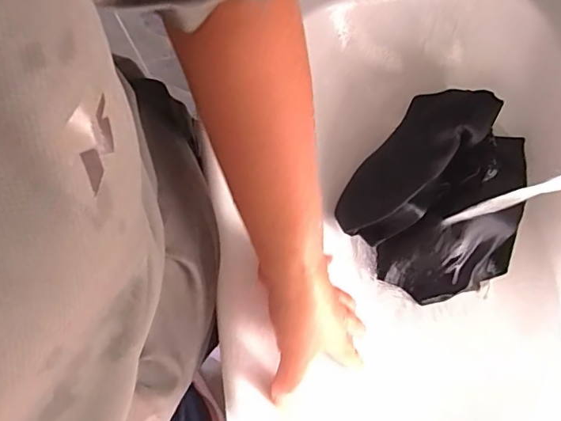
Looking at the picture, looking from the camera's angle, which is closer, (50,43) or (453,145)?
(50,43)

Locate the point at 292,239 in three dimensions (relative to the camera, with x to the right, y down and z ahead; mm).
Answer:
(8, 18, 315)

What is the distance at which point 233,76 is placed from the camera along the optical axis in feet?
0.971

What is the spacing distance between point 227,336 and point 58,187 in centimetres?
24.7

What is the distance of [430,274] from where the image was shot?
48.6cm

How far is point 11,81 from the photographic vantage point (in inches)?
5.33

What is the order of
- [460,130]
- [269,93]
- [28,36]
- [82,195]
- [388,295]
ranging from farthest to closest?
[388,295] > [460,130] > [269,93] > [82,195] > [28,36]

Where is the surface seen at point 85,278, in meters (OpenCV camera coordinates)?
(-0.067, 0.023, 0.173)

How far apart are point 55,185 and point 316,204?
0.186 metres

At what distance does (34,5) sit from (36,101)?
0.083 ft

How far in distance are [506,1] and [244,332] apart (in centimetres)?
40.9

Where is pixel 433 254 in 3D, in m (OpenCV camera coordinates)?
(0.151, 0.043, 0.480)

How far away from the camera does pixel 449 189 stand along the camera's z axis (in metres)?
0.479

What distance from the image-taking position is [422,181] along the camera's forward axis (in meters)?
0.454

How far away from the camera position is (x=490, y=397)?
0.465m

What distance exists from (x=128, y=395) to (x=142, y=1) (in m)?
0.195

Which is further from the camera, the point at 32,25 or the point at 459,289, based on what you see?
the point at 459,289

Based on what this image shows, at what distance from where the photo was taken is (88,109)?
160 millimetres

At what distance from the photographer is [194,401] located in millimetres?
656

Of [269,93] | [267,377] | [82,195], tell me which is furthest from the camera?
[267,377]

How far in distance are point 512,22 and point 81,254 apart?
1.577 ft

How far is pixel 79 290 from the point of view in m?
0.173

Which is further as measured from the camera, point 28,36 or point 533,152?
point 533,152
